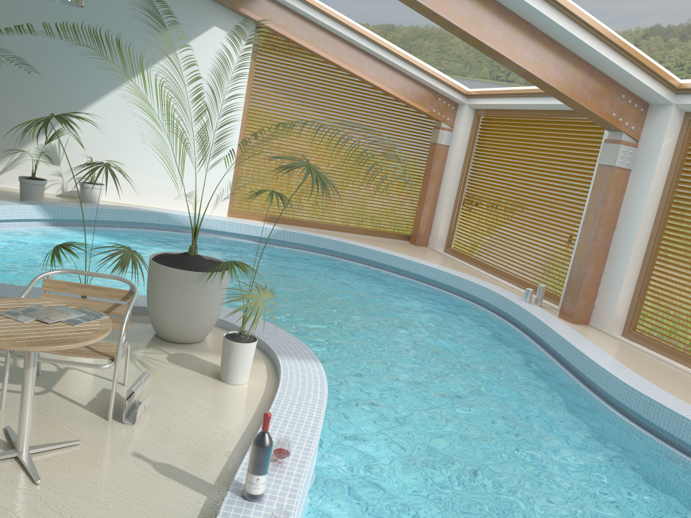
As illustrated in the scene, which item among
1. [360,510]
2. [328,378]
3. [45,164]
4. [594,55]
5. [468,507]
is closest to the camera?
[360,510]

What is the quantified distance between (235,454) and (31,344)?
1315 mm

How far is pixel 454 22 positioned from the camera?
21.9ft

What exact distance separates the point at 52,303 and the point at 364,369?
3.27 meters

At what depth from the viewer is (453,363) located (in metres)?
6.46

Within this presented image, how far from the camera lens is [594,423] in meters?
5.55

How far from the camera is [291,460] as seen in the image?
129 inches

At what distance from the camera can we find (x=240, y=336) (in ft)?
14.1

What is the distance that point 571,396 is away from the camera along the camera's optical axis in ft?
20.1

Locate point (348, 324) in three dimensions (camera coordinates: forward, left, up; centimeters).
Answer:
(714, -4, -79)

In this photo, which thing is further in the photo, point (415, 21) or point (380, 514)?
point (415, 21)

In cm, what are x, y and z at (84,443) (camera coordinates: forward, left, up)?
(322, 140, -99)

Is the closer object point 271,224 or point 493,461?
point 493,461

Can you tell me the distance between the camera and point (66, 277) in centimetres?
688

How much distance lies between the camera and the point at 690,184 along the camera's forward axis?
7.67 metres

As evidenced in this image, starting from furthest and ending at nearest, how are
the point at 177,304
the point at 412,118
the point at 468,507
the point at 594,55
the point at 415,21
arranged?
the point at 415,21 → the point at 412,118 → the point at 594,55 → the point at 177,304 → the point at 468,507

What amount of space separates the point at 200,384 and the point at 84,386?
745mm

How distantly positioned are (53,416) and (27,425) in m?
0.48

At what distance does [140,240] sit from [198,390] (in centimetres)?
598

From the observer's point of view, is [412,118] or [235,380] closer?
[235,380]

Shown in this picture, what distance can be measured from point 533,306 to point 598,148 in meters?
2.78

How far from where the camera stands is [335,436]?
4.37 metres

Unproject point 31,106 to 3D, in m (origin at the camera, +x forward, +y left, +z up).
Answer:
(10.14, 5.32, 2.59)
